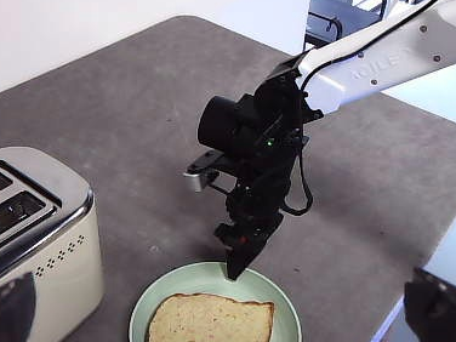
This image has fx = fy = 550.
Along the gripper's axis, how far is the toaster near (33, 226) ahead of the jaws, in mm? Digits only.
362
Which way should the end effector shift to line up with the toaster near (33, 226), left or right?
left
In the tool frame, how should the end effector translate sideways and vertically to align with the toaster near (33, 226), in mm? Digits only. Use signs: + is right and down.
(-182, 156)
